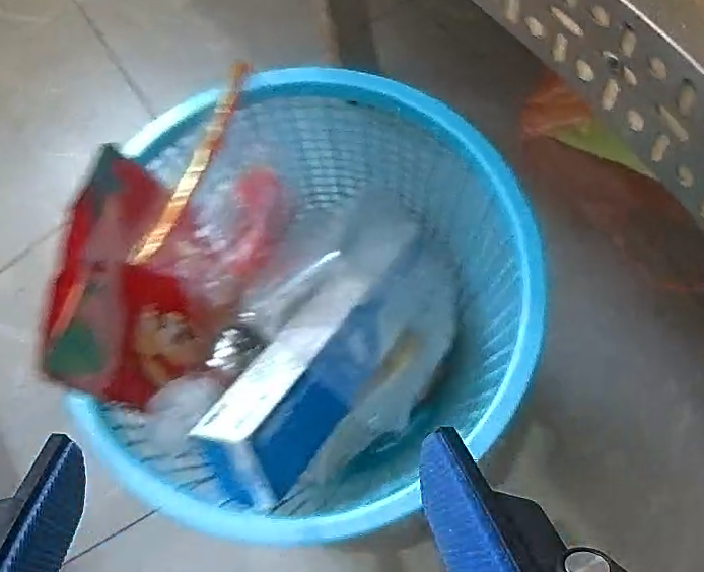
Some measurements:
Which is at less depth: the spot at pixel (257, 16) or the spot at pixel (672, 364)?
The spot at pixel (672, 364).
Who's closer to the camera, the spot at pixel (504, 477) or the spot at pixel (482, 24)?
Closer: the spot at pixel (504, 477)
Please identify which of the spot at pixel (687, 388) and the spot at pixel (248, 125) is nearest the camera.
The spot at pixel (248, 125), it seems.
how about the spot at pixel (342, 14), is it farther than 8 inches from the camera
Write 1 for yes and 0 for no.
1
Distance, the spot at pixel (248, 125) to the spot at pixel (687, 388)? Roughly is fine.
roughly 15 inches
